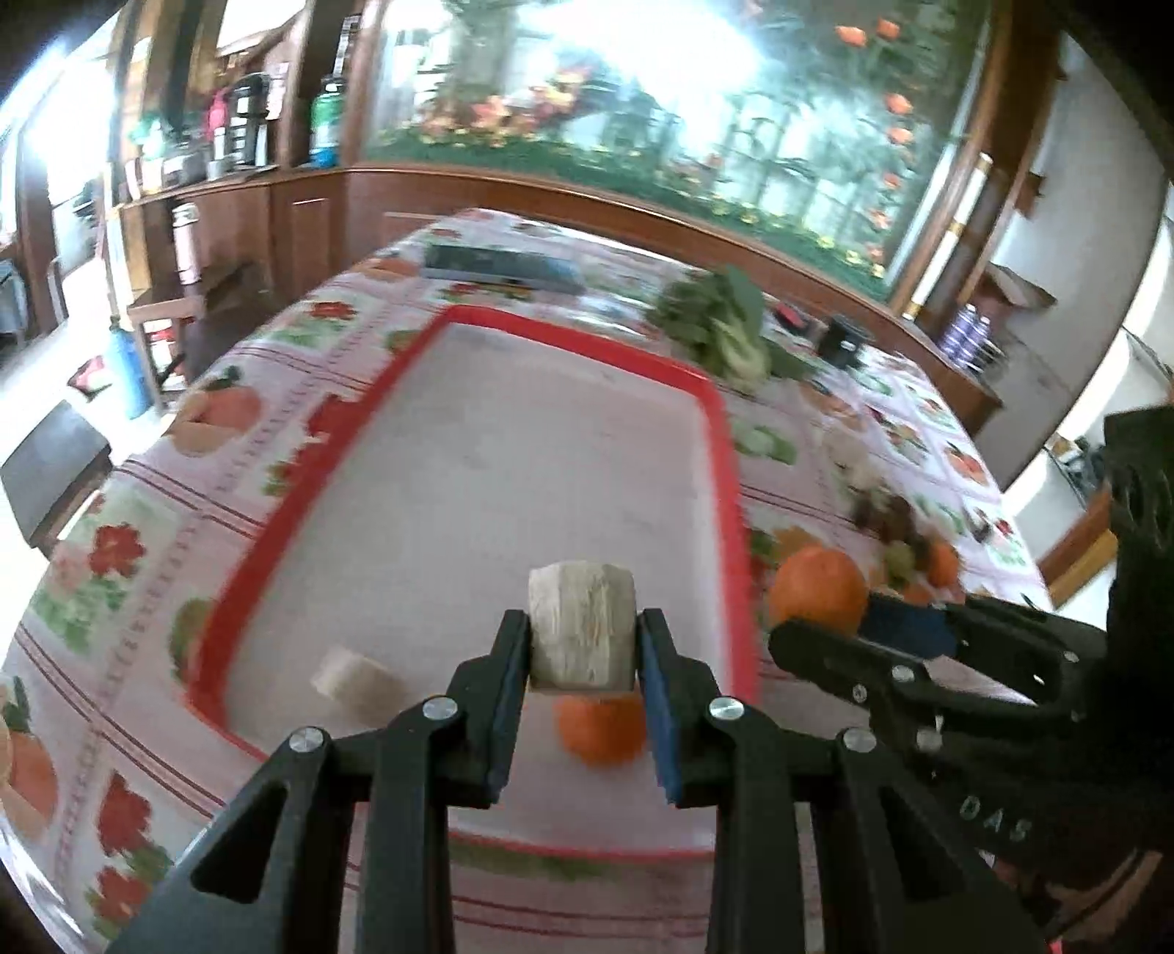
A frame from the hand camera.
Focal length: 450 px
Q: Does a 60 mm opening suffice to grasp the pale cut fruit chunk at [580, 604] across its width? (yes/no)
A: yes
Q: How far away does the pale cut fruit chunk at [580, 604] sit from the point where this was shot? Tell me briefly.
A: The pale cut fruit chunk at [580, 604] lies at roughly 109 mm from the camera.
